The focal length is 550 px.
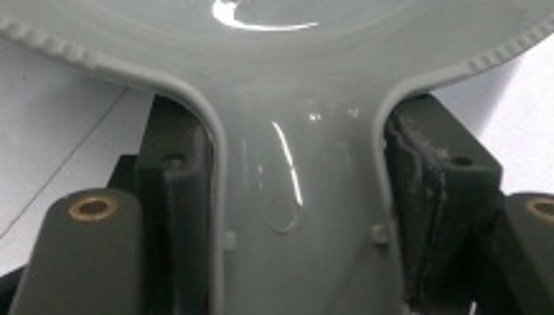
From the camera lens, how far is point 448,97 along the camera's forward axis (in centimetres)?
14.2

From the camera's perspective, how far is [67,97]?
0.115 metres

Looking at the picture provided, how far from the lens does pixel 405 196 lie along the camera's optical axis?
89 millimetres

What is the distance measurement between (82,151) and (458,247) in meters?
0.075

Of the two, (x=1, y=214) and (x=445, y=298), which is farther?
(x=1, y=214)

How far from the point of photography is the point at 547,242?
73 millimetres

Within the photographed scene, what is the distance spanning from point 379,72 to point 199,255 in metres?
0.051

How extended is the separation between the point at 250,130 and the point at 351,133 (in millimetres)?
18

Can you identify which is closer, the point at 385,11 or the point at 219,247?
the point at 219,247

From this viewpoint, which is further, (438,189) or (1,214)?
(1,214)

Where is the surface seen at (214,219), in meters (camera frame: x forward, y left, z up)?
(0.087, 0.010, -0.010)

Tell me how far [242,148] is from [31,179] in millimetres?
46

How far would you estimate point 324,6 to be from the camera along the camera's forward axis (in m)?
0.123

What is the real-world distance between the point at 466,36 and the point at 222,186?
57mm

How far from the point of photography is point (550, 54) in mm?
153

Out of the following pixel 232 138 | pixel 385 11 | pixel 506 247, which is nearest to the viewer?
pixel 506 247

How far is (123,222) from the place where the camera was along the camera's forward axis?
7.4cm

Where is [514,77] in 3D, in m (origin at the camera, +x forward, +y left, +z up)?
(0.148, -0.062, 0.021)

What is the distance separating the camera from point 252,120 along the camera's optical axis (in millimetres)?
98

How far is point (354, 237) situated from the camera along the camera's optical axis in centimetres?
9.0

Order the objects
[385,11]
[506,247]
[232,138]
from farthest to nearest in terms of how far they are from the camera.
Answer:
[385,11]
[232,138]
[506,247]

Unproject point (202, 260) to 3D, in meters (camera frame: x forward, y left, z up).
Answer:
(0.083, 0.011, -0.016)

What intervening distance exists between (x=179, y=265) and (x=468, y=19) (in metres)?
0.076
